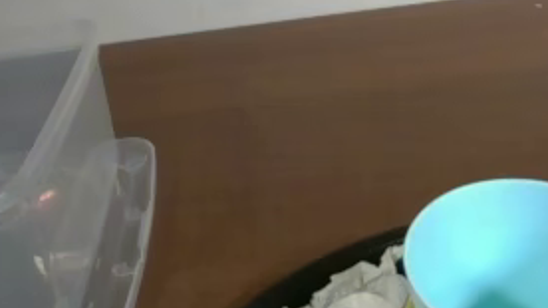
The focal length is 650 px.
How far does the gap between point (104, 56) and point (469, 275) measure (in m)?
0.450

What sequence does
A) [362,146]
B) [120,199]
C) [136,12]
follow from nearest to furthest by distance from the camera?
[120,199]
[362,146]
[136,12]

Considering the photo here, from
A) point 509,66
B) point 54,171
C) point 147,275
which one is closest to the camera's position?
point 54,171

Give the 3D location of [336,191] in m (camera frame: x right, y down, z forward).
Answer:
(0.039, 0.023, 0.397)

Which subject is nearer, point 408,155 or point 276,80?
point 408,155

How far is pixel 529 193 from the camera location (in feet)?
0.773

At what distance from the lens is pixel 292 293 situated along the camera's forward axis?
0.308 m

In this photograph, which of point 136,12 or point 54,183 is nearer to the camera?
point 54,183

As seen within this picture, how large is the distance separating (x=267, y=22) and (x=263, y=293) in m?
0.348

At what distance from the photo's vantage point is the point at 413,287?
0.652 feet

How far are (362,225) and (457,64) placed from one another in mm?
200

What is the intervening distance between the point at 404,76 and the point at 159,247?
9.35 inches

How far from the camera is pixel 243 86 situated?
1.713ft

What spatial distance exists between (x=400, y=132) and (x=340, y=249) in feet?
0.451

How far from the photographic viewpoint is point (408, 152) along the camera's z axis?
0.419 meters

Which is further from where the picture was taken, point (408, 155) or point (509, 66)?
point (509, 66)

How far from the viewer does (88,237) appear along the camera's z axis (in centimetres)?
32.8

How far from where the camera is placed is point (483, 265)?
24.8 centimetres

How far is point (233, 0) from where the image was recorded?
24.07 inches

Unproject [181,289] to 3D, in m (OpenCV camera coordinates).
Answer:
(-0.048, 0.071, 0.347)

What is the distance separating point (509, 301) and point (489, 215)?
0.040 m

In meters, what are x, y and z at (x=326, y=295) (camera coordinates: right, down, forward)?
(0.024, 0.063, 0.295)

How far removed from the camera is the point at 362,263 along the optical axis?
0.307m
